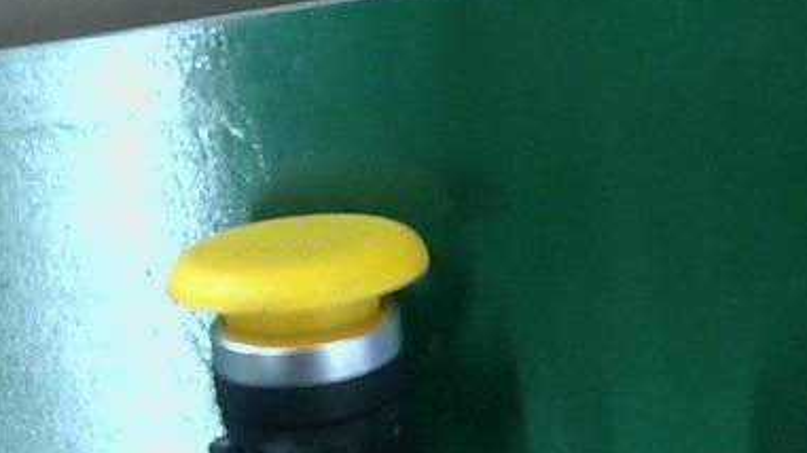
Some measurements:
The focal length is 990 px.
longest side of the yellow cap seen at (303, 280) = 3.9 centimetres
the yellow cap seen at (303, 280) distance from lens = 14.5 centimetres
